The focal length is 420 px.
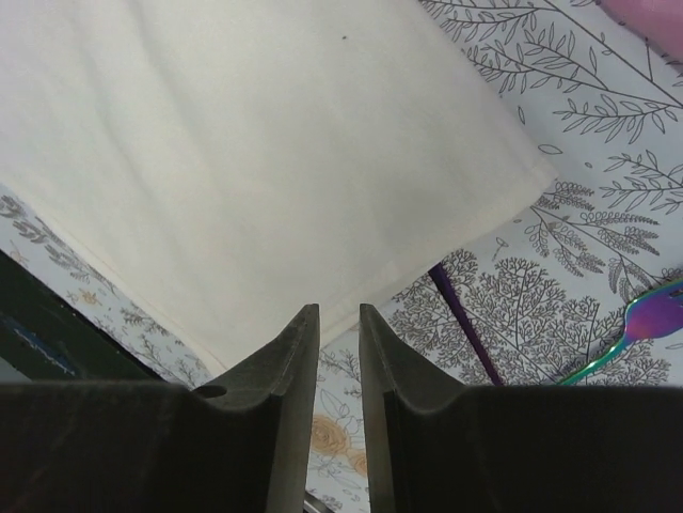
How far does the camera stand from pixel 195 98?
0.666ft

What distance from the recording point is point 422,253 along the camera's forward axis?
20.5cm

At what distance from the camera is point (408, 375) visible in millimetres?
83

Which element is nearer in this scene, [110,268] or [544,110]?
[544,110]

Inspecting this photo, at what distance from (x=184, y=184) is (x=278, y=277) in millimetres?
72

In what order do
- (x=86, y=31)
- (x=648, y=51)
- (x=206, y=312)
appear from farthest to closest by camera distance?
(x=206, y=312)
(x=86, y=31)
(x=648, y=51)

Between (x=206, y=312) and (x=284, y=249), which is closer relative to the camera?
(x=284, y=249)

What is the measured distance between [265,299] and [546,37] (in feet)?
0.615

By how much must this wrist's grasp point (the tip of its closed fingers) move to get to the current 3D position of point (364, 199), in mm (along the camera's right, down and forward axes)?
(12, -49, 52)

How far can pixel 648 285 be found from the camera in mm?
180

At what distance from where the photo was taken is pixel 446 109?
17.2 cm

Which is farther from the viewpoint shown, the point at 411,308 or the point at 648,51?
the point at 411,308

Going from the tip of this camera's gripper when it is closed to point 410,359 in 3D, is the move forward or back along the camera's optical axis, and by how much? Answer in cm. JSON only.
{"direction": "back", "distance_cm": 5.6}

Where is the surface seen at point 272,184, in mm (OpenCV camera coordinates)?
(-35, -39, 212)

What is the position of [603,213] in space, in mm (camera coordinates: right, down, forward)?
(109, -20, 172)

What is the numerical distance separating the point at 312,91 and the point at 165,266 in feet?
0.479

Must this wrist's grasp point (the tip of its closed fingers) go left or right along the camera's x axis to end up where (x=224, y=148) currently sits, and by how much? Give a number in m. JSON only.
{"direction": "left", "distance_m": 0.058}

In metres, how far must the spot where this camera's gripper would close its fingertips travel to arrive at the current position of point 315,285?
0.086

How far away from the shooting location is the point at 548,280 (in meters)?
0.193

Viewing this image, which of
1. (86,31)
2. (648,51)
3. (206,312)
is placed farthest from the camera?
(206,312)

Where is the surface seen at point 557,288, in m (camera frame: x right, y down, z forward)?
(0.100, 0.012, 0.193)

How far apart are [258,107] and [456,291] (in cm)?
13.0

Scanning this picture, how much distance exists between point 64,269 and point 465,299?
0.272m

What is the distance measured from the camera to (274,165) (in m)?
0.207

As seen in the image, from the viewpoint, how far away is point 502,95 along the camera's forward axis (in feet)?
0.538

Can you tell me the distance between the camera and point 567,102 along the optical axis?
15.8 cm

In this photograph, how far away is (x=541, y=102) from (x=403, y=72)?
0.055 meters
